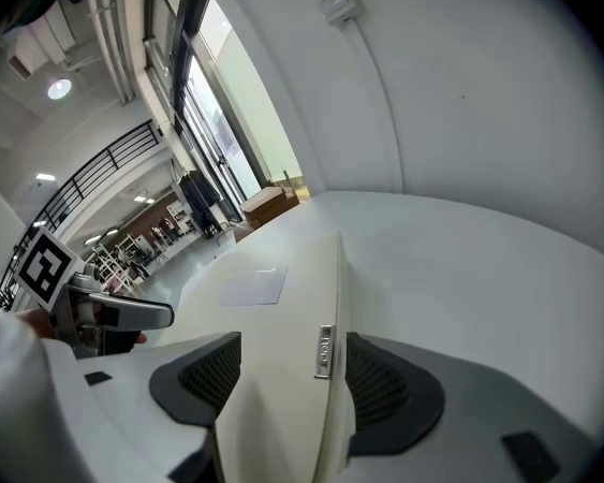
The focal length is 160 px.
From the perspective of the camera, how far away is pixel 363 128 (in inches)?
15.06

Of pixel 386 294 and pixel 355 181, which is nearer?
pixel 386 294

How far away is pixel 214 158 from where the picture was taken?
1.962 meters

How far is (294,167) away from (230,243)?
2020 millimetres

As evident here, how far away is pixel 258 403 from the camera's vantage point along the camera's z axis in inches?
3.07

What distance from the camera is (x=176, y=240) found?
3701 mm

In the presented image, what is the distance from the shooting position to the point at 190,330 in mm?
125

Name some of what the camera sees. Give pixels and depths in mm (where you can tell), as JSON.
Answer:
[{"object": "cream folder", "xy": [278, 299], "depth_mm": 156}, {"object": "white table", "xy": [502, 267]}]

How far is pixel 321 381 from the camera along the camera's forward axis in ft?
0.266

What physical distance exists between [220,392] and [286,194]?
699 millimetres

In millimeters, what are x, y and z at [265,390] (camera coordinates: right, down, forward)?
(-24, 104, 85)

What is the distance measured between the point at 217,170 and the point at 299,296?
2.785m

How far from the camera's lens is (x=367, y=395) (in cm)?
5.6

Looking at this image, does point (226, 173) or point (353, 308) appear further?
point (226, 173)

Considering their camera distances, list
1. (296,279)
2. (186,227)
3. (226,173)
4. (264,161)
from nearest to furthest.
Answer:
1. (296,279)
2. (264,161)
3. (226,173)
4. (186,227)

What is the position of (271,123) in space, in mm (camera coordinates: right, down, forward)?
(-210, -891, 1073)

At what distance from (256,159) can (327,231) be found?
1393 millimetres

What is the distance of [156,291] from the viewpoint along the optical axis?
7.873 ft
